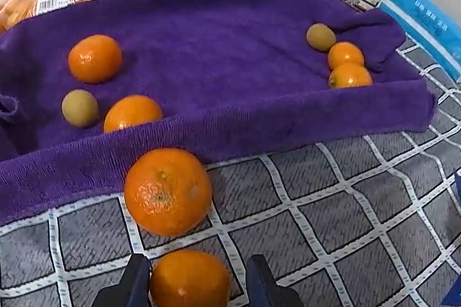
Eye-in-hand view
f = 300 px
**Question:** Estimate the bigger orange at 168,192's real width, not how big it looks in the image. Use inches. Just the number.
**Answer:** 1.6

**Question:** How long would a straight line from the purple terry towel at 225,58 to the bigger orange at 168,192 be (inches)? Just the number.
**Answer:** 6.0

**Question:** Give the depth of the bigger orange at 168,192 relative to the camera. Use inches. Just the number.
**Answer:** 5.1

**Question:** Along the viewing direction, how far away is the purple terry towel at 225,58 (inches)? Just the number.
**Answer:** 9.1

